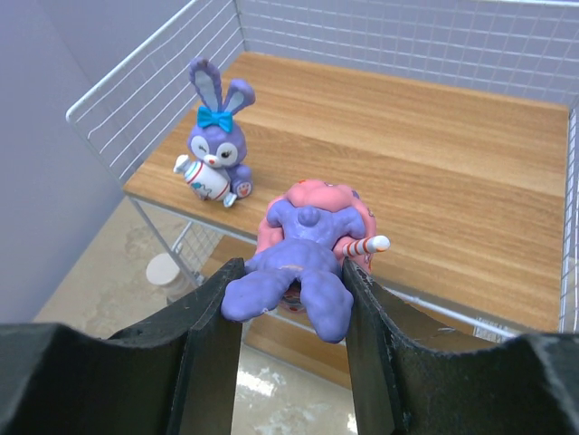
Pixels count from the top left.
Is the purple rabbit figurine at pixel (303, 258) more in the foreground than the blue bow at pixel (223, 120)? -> yes
